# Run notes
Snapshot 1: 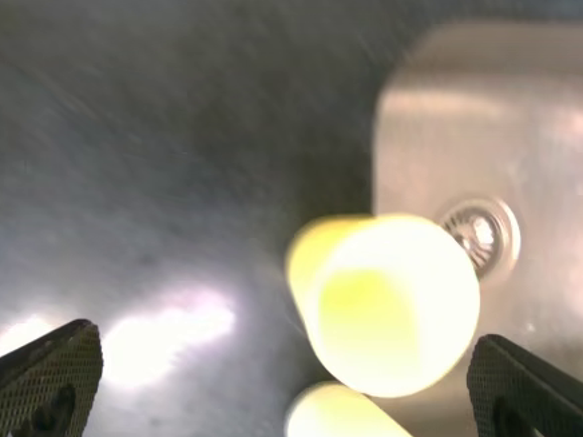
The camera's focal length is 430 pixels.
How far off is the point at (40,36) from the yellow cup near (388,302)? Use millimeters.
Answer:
222 mm
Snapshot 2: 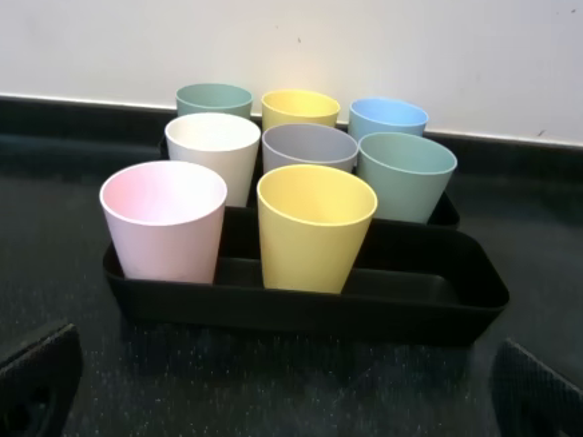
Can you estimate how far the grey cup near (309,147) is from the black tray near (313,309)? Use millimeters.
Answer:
158 mm
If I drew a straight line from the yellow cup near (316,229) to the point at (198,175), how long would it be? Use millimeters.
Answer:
95 mm
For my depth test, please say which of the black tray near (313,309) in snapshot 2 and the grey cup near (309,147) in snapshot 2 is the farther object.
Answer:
The grey cup
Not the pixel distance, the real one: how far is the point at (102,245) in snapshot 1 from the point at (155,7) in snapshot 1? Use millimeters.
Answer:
129 mm
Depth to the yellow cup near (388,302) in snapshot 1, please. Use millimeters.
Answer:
228 mm
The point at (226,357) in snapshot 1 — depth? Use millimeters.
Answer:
252 mm
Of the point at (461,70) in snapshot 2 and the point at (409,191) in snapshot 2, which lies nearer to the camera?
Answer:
The point at (409,191) in snapshot 2
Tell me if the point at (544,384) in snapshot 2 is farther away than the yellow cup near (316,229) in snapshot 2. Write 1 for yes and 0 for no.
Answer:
0
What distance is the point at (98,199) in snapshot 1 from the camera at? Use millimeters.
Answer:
223 mm
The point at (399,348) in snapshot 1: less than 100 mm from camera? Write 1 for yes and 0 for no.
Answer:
0
